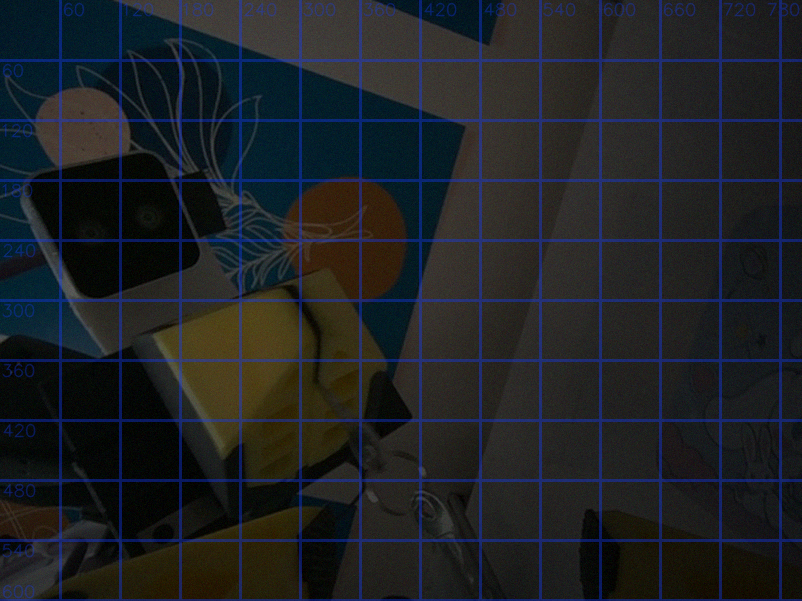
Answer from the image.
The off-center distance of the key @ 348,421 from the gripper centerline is 3.1 cm left.
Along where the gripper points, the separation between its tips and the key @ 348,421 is 6.2 cm.
